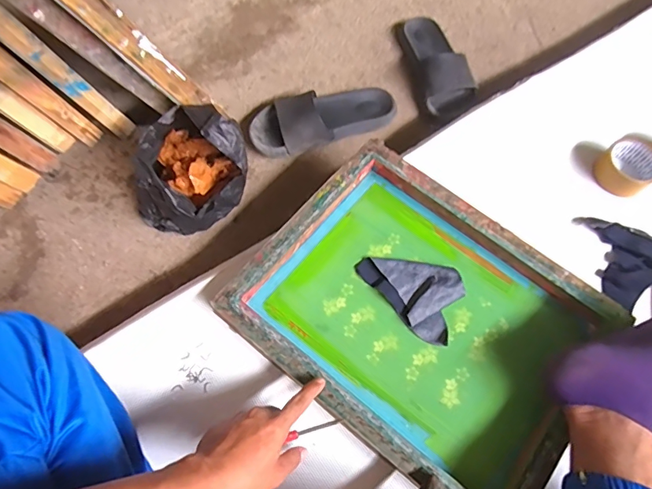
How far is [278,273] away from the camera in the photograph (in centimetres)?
67.3

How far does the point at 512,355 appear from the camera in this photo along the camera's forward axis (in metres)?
0.634

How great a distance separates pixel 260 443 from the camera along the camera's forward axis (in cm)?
48.9

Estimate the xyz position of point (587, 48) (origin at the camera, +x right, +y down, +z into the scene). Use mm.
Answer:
(501, -375, 883)

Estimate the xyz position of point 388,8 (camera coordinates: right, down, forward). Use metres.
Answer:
(0.139, -0.522, 1.020)

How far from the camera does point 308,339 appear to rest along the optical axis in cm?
64.1

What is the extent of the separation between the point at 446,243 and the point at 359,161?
0.183m

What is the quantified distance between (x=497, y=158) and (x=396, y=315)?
1.085 feet

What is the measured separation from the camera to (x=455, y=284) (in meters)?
0.650

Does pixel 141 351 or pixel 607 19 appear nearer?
pixel 141 351

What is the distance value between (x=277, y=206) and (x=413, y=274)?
0.928 feet

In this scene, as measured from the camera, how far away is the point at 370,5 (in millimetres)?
1022

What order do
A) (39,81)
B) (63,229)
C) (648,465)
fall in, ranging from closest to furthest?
(648,465), (39,81), (63,229)

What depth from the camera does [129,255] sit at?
2.475 ft

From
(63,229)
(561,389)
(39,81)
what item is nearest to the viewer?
(561,389)

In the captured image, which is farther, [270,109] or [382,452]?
[270,109]

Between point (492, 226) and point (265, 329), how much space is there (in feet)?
1.189

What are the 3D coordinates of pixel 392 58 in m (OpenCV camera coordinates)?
(0.139, -0.386, 0.958)

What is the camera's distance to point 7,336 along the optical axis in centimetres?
48.2

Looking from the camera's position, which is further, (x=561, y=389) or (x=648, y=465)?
(x=561, y=389)

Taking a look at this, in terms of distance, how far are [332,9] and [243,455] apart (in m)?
0.914

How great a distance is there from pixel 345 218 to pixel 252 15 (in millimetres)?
570

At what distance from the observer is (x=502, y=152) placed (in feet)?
2.552
